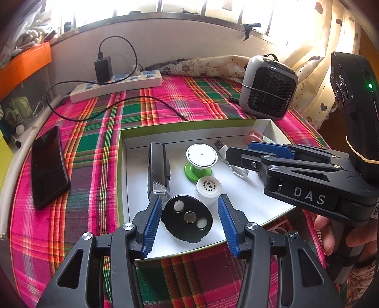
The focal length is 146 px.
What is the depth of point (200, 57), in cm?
40.5
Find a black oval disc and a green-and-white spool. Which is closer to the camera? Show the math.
Black oval disc: pixel (187, 219), depth ≈ 12.0 cm
Green-and-white spool: pixel (201, 159), depth ≈ 15.2 cm
Comparison: 12.0 < 15.2
Closer to the camera: black oval disc
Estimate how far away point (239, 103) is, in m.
0.29
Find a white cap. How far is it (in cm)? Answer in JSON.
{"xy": [208, 186], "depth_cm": 14.8}
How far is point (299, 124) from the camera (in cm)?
32.5
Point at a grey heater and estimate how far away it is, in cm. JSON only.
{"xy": [268, 91], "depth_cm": 23.8}
